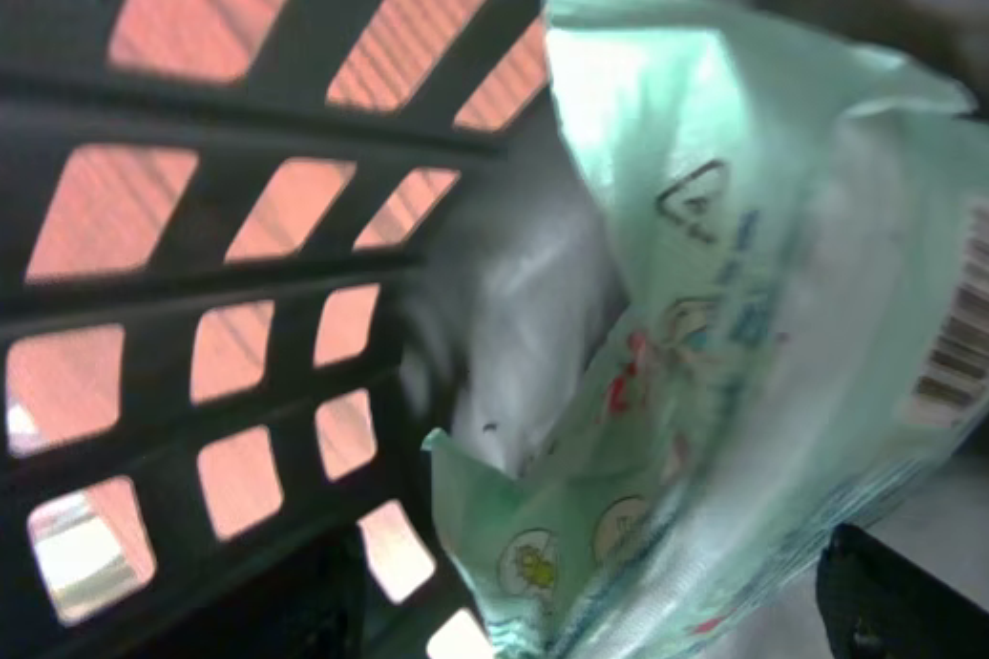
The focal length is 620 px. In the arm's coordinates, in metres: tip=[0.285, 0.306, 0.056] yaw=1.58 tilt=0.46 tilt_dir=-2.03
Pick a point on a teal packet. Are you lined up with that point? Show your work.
Teal packet: at (865, 243)
Spot straight below the gripper: (581, 561)
Error right in the picture ≈ 0.034 m
Error up in the picture ≈ 0.050 m
Picture right, in the arm's axes = (cos(yaw), sin(yaw)) = (cos(1.58), sin(1.58)) = (-0.009, 1.000)
Picture up, in the arm's axes = (-sin(yaw), cos(yaw)) = (-1.000, -0.009)
Move = error right · picture right + error up · picture up = 0.034 · (-0.009, 1.000) + 0.050 · (-1.000, -0.009) = (-0.050, 0.034) m
Target = tip + move = (0.285, 0.306) + (-0.050, 0.034) = (0.235, 0.340) m
Length of the move = √((-0.050)² + 0.034²) = 0.060 m
Lined up (within 0.02 m)? 0.060 ≥ 0.02, so no
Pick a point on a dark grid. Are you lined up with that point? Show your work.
Dark grid: at (56, 102)
Spot straight below the gripper: (581, 561)
Error right in the picture ≈ -0.035 m
Error up in the picture ≈ 0.063 m
Picture right, in the arm's axes = (cos(yaw), sin(yaw)) = (cos(1.58), sin(1.58)) = (-0.009, 1.000)
Picture up, in the arm's axes = (-sin(yaw), cos(yaw)) = (-1.000, -0.009)
Move = error right · picture right + error up · picture up = -0.035 · (-0.009, 1.000) + 0.063 · (-1.000, -0.009) = (-0.063, -0.036) m
Target = tip + move = (0.285, 0.306) + (-0.063, -0.036) = (0.222, 0.270) m
Length of the move = √((-0.063)² + (-0.036)²) = 0.073 m
Lined up (within 0.02 m)? 0.073 ≥ 0.02, so no
